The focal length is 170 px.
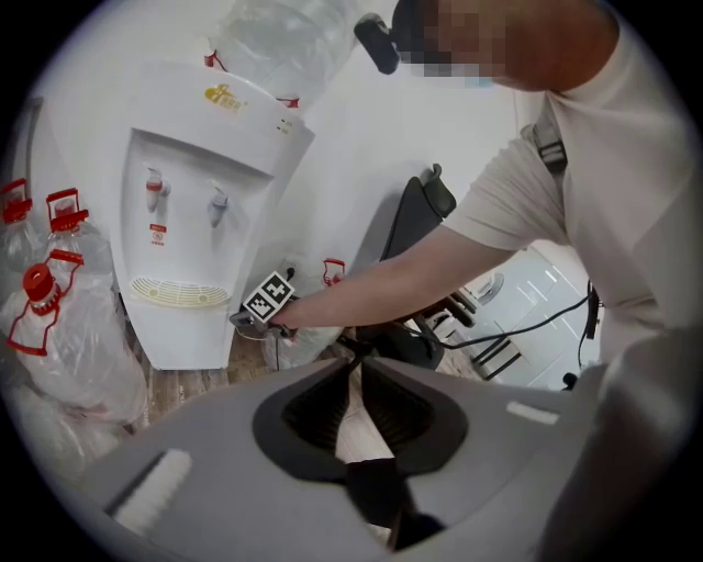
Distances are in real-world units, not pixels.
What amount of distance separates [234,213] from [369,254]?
0.710 meters

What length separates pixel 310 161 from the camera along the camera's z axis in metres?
0.466

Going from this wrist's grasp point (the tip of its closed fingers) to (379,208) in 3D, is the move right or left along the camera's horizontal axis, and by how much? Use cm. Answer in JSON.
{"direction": "right", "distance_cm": 11.0}

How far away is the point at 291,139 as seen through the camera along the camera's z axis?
0.636 ft

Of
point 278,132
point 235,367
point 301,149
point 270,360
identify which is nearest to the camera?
point 278,132

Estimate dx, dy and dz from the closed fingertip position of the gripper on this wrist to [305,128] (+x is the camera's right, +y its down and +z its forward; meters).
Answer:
(-0.079, -0.277, 0.081)

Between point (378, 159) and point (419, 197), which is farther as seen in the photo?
point (419, 197)

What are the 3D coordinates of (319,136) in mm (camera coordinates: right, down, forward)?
(-108, -449, 419)

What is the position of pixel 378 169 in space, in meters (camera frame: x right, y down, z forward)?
(0.098, -0.438, 0.586)

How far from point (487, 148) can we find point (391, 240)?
0.947m

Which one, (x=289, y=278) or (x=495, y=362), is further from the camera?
(x=495, y=362)

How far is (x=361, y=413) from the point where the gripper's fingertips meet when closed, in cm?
85.3

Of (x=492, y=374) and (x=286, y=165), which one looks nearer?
(x=286, y=165)

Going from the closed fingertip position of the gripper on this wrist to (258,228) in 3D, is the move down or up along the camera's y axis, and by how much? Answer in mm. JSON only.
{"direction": "up", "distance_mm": 149}

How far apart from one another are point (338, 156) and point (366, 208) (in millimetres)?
249

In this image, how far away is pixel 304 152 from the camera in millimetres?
218

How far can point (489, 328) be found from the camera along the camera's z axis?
90.71 inches

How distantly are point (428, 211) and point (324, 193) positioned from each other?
51.2 centimetres

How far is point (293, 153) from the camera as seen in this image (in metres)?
0.210

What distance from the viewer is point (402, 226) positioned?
68.0 cm

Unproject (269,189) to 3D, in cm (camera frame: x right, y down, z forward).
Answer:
(-14.0, -15.1, 24.0)

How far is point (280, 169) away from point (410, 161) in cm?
63.3

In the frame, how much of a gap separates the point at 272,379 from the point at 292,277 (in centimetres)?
71.4

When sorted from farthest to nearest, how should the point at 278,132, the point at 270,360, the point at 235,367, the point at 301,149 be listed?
the point at 270,360 > the point at 235,367 > the point at 301,149 > the point at 278,132

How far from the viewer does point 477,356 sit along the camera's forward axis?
2.215 meters

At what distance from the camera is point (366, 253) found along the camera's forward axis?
34.34 inches

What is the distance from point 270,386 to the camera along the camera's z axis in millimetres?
65
